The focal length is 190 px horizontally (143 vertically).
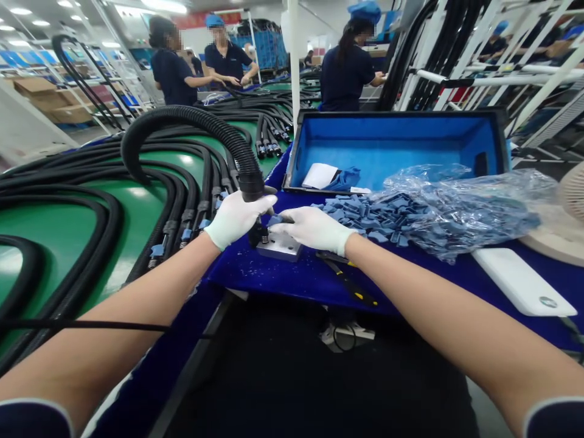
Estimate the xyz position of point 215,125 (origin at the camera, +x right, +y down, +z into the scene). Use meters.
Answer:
(-0.112, -0.182, 0.278)

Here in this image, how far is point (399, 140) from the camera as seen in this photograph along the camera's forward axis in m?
0.770

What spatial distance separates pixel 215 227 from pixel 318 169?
1.927 feet

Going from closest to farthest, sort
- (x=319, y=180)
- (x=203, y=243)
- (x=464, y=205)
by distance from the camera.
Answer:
(x=203, y=243)
(x=464, y=205)
(x=319, y=180)

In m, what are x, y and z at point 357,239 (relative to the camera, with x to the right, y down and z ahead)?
(0.096, 0.039, 0.282)

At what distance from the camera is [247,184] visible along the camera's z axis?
316 millimetres

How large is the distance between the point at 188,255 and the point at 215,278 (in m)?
0.154

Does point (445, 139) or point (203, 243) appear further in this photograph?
point (445, 139)

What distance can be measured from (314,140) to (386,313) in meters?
0.819

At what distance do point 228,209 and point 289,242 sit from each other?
15.5 cm

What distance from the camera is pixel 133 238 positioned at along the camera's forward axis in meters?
0.598

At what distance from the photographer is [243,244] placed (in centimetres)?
45.8

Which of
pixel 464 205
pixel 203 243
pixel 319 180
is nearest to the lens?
pixel 203 243

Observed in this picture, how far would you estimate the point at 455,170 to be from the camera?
685mm

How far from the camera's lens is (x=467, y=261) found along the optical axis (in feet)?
1.323

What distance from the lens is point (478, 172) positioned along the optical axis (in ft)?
2.093

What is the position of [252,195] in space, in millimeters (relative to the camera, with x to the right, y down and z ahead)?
(-68, -53, 330)

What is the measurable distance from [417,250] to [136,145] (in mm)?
699

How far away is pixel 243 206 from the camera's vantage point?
0.323 m

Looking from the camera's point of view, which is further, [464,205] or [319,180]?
[319,180]

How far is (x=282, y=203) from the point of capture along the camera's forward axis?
0.543 metres

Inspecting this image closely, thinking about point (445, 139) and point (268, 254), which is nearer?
point (268, 254)

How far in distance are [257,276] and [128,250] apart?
44.8 centimetres
